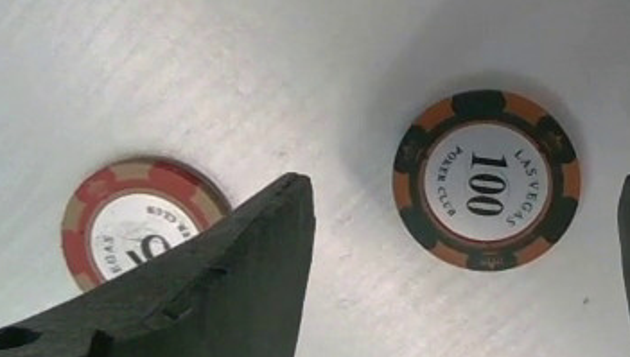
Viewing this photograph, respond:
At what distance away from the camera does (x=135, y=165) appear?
18.2 cm

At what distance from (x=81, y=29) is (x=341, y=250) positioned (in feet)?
0.241

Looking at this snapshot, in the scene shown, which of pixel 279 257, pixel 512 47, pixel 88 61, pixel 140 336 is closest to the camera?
pixel 140 336

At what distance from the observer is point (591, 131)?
0.508 ft

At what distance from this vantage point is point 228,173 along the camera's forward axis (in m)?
0.179

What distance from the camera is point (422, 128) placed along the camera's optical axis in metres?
0.163

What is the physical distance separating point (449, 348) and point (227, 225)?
0.264 feet

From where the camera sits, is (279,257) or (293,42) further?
(293,42)

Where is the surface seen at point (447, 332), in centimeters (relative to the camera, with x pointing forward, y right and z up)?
(17.8, 3.1, -3.5)

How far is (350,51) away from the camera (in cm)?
16.3

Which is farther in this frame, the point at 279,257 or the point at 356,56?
the point at 356,56

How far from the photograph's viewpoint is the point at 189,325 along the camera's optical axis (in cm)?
8.9

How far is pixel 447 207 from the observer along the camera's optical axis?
167mm

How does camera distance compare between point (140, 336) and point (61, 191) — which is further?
point (61, 191)

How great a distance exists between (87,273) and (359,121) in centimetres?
7.4

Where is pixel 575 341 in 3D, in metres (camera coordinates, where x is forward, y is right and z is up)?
(0.171, 0.059, -0.037)

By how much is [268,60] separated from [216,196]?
3.4 centimetres

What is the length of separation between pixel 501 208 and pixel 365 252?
32 mm

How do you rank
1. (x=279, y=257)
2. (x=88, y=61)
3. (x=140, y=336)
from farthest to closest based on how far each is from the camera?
(x=88, y=61)
(x=279, y=257)
(x=140, y=336)

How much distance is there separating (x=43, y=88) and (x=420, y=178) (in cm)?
8.5

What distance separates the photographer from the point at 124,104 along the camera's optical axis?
0.590 ft

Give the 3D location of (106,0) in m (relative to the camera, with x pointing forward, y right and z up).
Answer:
(0.173, -0.043, 0.038)

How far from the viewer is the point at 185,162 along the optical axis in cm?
18.1
